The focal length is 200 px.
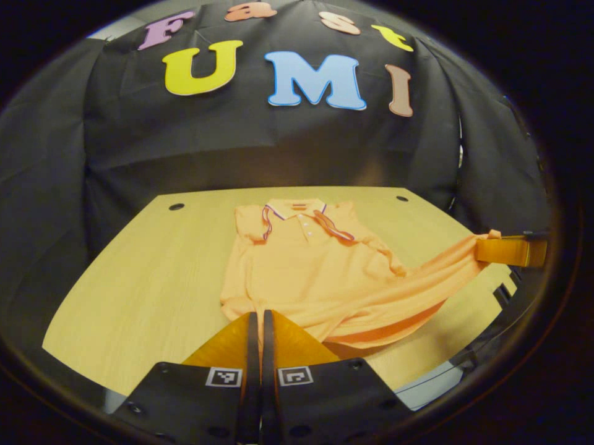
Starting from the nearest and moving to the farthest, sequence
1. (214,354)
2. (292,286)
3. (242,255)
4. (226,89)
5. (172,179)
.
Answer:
(214,354)
(292,286)
(242,255)
(226,89)
(172,179)

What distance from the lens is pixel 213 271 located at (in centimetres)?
34.2

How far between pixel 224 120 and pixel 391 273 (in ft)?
2.458

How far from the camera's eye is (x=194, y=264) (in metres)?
0.353

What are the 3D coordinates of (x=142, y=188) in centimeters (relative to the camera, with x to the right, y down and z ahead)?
(-68.5, -18.8, 67.6)

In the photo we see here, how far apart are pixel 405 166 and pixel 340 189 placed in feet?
1.137

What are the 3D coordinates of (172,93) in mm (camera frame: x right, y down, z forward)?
(-448, -601, 502)

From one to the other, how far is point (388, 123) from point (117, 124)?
1.160 m

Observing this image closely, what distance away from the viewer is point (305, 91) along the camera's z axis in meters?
0.576

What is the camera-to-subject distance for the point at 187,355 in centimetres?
17.8

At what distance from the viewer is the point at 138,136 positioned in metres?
0.555

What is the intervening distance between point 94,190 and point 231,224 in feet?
2.895

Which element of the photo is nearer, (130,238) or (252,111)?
(130,238)

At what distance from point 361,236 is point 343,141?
1.533ft

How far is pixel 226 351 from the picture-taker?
0.261ft

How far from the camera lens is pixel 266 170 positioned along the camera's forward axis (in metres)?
0.737

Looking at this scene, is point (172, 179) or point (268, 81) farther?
point (172, 179)

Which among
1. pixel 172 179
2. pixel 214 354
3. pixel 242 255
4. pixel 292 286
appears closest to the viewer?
pixel 214 354

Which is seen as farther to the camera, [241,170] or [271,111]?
[241,170]

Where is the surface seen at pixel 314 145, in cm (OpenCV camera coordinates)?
(7.5, -33.1, 70.2)

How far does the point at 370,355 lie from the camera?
18.9 centimetres

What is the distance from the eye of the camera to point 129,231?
437 mm

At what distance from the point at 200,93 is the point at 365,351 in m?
0.930
